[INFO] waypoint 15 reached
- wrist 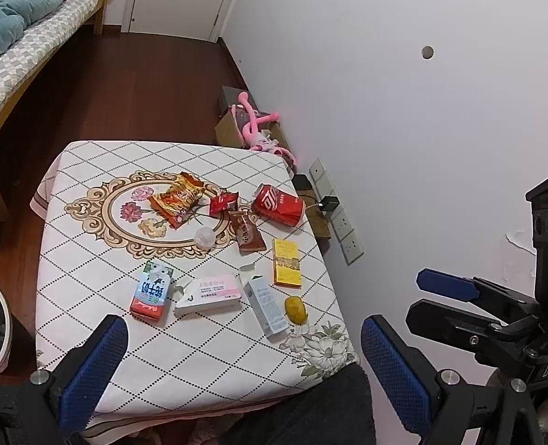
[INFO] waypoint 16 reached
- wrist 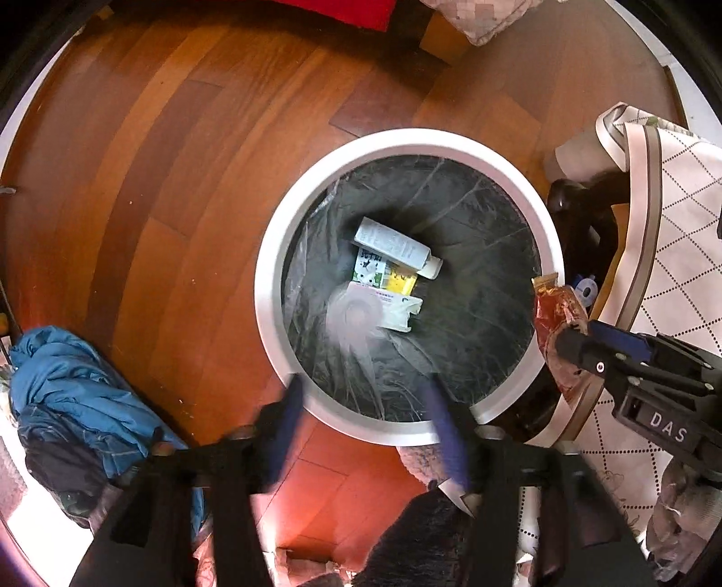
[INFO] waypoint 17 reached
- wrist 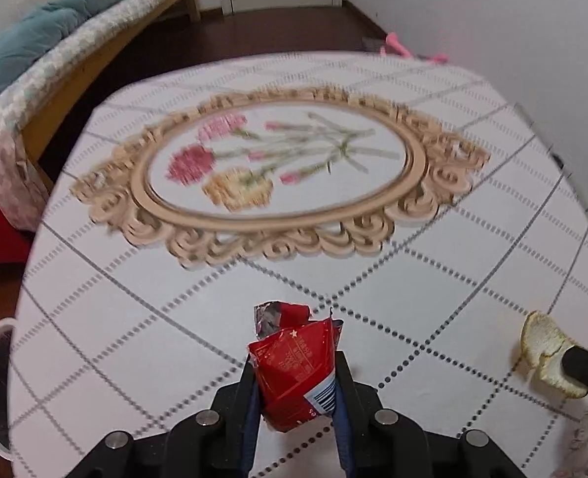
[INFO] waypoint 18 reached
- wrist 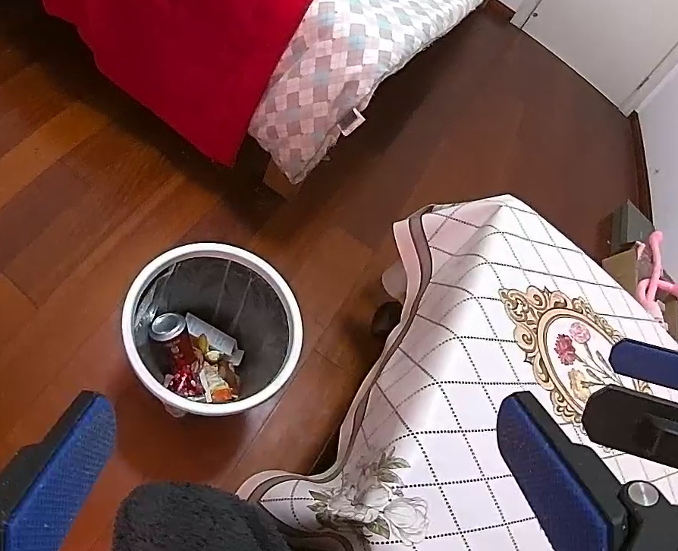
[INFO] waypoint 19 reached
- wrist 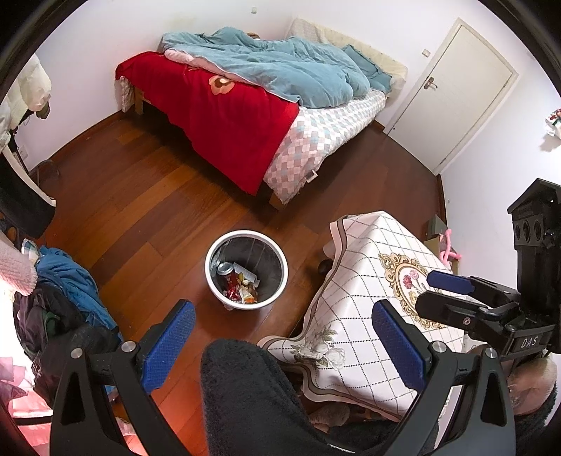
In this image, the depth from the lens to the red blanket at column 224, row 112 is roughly 78.5 cm.
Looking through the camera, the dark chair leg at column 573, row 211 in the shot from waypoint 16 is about 41.1 cm away.
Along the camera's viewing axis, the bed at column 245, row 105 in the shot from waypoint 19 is 74.1 cm out.
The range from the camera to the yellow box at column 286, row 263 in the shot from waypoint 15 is 56.0 cm.
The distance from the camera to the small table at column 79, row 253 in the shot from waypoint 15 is 39.7 cm.
